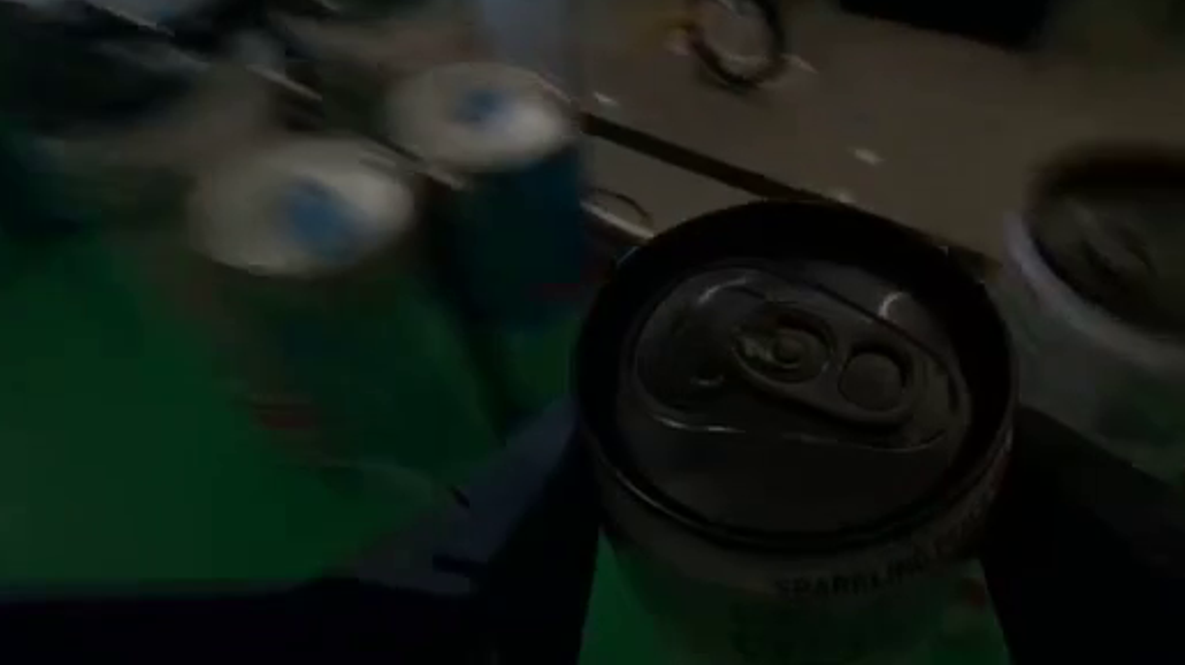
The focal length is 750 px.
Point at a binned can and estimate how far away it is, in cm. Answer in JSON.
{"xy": [304, 212], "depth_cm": 18.8}
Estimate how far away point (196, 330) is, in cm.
23.1
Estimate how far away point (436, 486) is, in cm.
24.7
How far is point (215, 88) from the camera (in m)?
0.19
